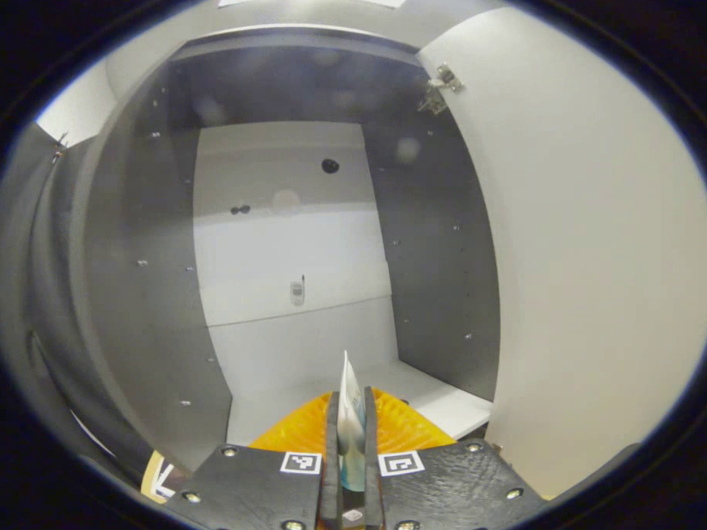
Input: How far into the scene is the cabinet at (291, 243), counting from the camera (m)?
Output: 0.45
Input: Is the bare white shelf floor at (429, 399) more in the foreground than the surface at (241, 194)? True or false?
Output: True.
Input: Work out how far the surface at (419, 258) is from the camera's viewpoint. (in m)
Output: 0.40
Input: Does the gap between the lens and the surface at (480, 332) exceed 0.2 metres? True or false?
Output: True.
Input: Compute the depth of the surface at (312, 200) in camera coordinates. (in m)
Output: 0.48
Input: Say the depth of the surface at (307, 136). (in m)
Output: 0.49
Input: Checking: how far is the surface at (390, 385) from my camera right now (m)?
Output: 0.40
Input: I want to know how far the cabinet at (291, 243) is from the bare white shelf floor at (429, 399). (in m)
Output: 0.39
